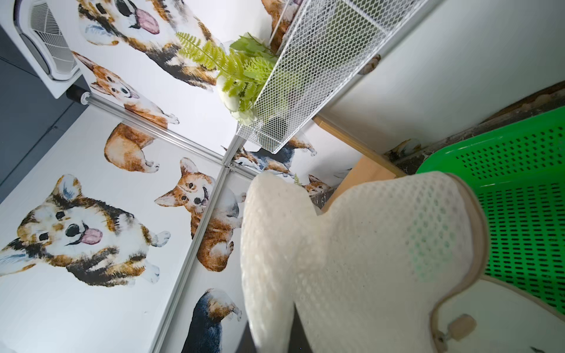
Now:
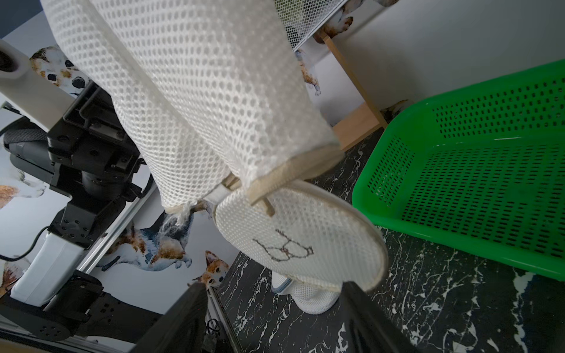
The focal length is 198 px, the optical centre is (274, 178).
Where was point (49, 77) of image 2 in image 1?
[41, 237]
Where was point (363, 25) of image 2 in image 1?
[346, 92]
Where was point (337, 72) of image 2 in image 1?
[329, 134]
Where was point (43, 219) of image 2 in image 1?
out of view
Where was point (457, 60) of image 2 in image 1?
[453, 97]
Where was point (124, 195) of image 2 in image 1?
moved
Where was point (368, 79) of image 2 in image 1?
[364, 132]
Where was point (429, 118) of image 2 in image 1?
[456, 165]
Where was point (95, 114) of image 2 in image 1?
moved
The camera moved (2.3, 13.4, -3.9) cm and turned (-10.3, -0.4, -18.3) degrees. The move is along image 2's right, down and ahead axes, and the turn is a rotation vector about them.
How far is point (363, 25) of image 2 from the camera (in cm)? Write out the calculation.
Same point in image 1: (346, 92)
Lens distortion: small, but non-square pixels can throw off triangulation
Estimated depth ≈ 46.3 cm
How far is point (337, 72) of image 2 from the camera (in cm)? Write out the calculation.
Same point in image 1: (329, 134)
Lens distortion: small, but non-square pixels can throw off triangulation
Estimated depth ≈ 59.9 cm
